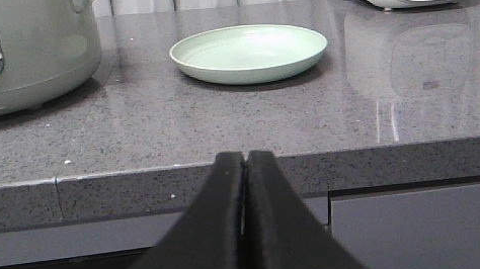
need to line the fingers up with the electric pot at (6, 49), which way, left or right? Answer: left
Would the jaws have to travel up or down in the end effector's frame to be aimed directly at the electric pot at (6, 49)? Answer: down
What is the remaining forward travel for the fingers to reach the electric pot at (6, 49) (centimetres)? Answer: 36.8
